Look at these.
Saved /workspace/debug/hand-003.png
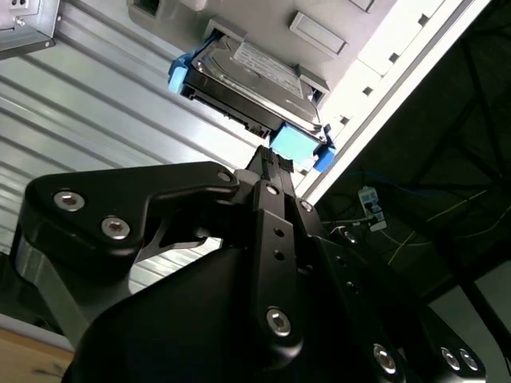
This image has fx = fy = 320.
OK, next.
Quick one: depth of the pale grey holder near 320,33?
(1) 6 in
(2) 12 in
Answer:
2
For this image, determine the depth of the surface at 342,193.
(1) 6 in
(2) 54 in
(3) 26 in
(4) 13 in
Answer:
2
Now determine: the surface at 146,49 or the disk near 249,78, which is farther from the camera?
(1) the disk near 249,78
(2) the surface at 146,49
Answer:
2
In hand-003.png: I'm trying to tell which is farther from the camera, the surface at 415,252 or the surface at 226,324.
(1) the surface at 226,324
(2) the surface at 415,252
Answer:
2
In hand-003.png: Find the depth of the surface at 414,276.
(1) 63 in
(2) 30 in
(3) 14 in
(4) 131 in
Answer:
1
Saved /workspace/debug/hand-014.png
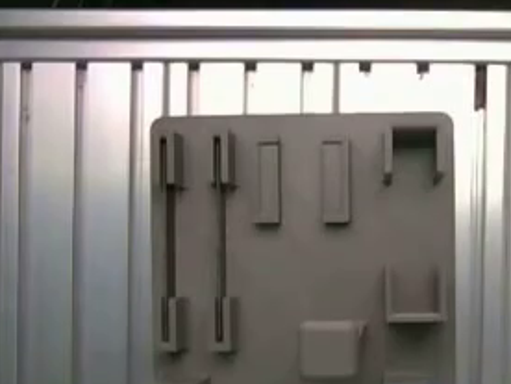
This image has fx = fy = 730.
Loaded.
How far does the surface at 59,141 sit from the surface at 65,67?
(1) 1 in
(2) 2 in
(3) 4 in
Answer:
2
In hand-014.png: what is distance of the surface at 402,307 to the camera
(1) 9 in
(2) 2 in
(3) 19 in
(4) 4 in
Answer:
3
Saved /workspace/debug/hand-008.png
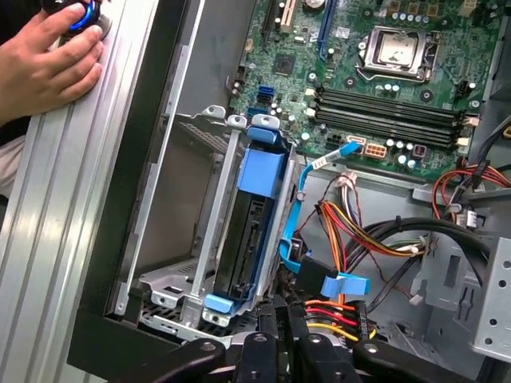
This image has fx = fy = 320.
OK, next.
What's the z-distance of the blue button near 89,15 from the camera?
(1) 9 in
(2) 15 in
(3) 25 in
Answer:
2
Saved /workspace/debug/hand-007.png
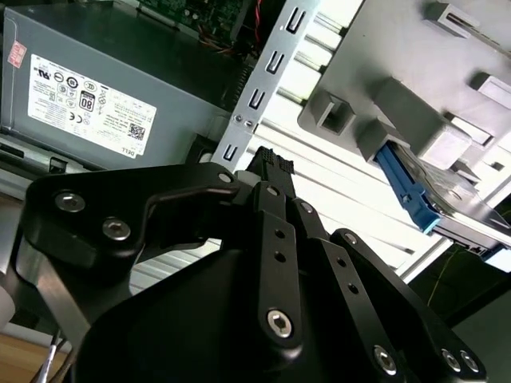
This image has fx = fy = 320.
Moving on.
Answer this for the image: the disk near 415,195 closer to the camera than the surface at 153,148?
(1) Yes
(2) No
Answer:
2
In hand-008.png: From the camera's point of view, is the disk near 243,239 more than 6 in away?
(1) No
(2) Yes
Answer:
2
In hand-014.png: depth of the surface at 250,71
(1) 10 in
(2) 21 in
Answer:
2
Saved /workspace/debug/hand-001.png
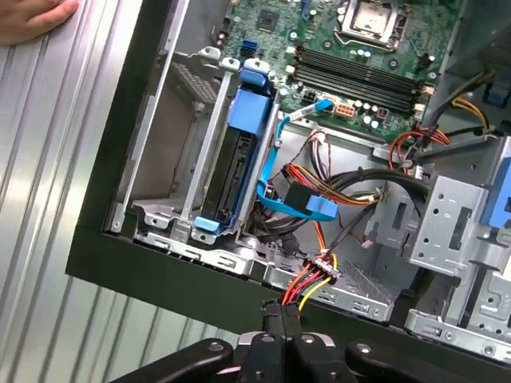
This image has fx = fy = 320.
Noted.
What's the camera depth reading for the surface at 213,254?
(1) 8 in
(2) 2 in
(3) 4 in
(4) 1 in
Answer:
1
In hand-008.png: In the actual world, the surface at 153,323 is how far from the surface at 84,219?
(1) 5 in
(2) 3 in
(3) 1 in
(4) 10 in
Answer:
4
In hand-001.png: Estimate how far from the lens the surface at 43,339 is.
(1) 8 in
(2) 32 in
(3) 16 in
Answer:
3
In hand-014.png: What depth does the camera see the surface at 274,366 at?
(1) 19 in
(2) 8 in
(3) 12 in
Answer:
1
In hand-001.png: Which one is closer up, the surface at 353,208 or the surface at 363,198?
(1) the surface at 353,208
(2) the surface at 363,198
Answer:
2
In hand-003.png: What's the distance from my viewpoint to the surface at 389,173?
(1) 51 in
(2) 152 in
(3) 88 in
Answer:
1
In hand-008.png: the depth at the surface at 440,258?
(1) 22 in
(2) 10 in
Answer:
2
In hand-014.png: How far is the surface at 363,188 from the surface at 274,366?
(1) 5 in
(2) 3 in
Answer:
1
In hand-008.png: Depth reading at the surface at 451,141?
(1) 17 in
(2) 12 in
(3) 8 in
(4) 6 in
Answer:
2
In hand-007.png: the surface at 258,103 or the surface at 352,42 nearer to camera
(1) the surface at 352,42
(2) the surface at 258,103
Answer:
2
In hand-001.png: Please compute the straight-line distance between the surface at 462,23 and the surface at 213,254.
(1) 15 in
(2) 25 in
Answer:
1
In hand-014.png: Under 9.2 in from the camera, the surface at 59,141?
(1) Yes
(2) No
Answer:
2
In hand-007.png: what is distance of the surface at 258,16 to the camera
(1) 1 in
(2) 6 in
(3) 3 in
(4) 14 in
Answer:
2
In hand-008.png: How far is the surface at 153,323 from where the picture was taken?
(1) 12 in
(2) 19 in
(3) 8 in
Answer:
3
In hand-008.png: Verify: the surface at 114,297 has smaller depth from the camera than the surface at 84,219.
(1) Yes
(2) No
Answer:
1
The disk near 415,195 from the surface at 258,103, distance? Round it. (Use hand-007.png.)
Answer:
6 in
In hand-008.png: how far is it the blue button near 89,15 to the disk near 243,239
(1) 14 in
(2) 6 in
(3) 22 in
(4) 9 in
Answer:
1
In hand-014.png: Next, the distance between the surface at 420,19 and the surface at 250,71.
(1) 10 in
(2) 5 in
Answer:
2
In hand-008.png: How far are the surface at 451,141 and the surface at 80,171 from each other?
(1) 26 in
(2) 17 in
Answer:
2
